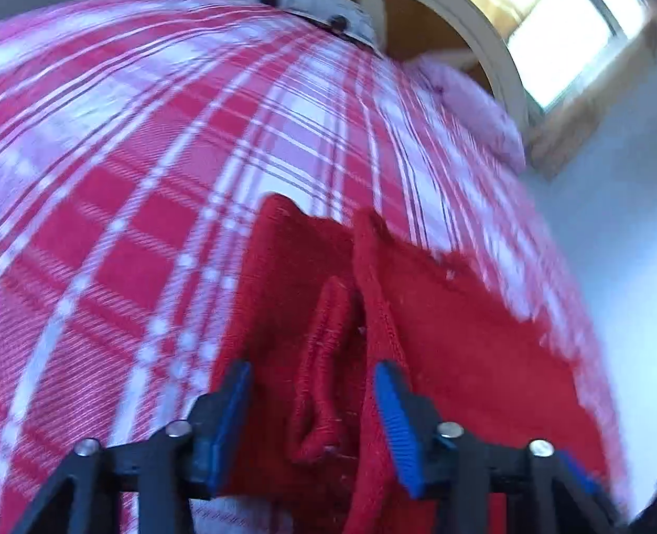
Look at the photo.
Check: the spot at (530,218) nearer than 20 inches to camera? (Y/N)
N
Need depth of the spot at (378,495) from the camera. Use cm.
8.9 centimetres
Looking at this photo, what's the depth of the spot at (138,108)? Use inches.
7.5 inches
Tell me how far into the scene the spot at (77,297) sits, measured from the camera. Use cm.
10.3 centimetres
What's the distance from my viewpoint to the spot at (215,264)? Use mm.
154 millimetres
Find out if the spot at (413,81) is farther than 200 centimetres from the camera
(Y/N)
N
